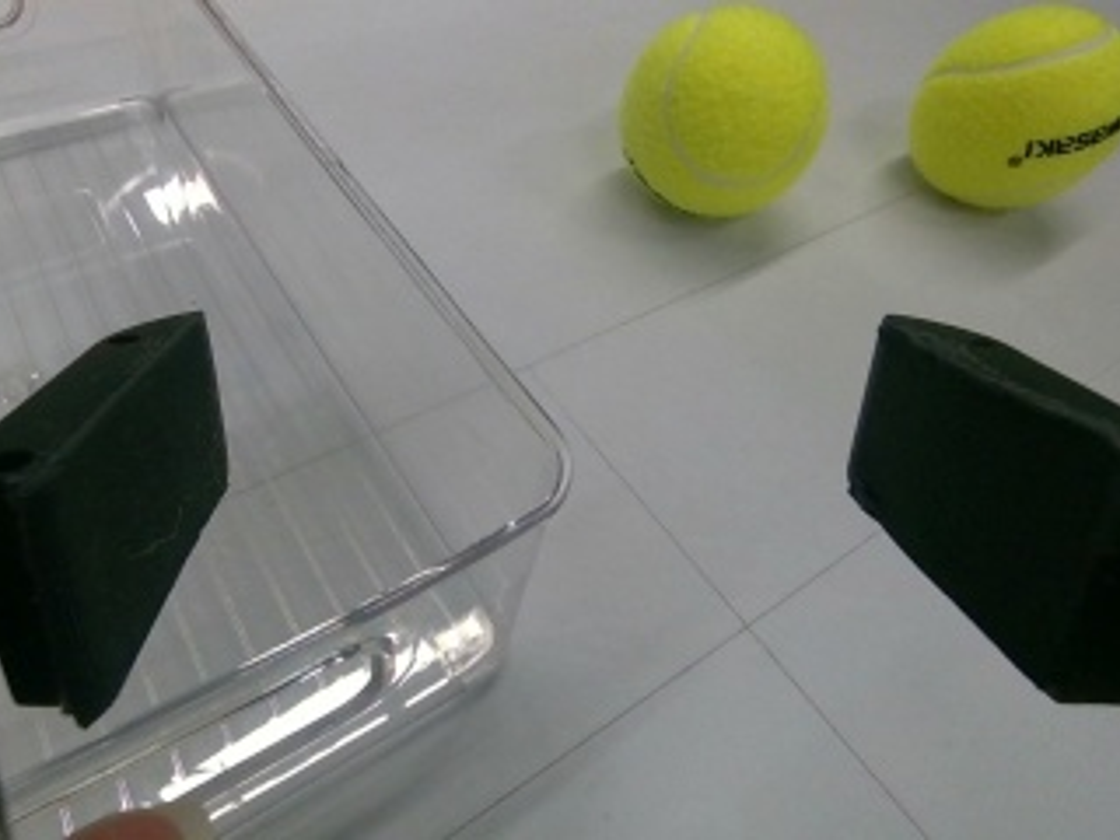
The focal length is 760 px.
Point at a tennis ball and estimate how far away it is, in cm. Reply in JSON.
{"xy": [722, 92], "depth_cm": 22.3}
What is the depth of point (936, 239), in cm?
27.4
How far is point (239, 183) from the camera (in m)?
0.26
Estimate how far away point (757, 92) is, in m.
0.22
